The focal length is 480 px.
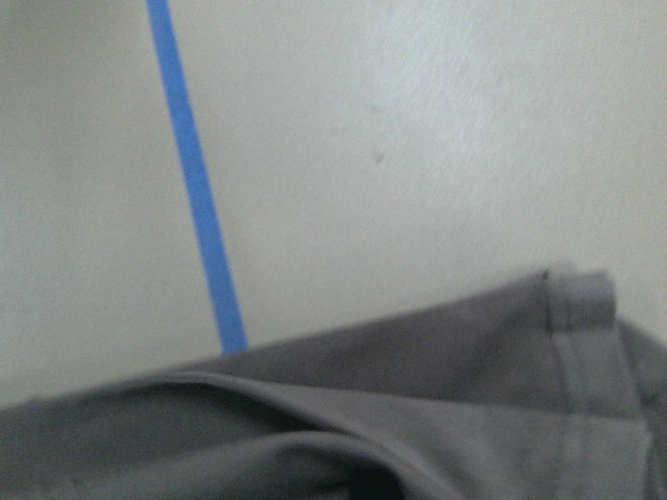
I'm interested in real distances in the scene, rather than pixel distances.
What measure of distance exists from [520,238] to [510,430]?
67 mm

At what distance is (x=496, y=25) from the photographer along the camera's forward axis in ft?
0.647

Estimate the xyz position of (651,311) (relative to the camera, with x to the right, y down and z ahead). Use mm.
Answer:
(109, 22, 165)

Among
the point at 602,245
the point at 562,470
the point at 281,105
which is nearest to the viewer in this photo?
the point at 562,470

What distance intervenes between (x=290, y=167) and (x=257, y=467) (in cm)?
11.1

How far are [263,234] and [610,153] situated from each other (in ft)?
0.442

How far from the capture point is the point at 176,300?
0.187m

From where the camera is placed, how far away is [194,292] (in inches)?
7.36

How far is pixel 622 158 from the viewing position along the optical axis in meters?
0.179

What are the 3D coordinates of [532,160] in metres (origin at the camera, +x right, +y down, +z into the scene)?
(0.075, -0.033, 0.183)

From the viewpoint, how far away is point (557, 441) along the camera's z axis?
0.154 meters

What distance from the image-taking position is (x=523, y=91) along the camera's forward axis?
7.46 inches

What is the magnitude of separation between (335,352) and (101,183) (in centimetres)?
12.1

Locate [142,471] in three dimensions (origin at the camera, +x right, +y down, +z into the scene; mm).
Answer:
(-69, 80, 171)

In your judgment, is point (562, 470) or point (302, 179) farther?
point (302, 179)

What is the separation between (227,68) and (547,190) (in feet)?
0.461

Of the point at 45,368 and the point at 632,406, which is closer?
the point at 632,406

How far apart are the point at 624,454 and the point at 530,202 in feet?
0.290

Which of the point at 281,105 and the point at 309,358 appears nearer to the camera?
the point at 309,358

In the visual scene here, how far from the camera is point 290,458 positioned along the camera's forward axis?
16.0cm

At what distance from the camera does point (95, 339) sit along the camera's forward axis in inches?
7.38

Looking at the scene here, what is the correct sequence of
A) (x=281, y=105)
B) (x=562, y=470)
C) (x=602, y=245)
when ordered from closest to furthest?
(x=562, y=470)
(x=602, y=245)
(x=281, y=105)

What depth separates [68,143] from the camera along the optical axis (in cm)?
20.9
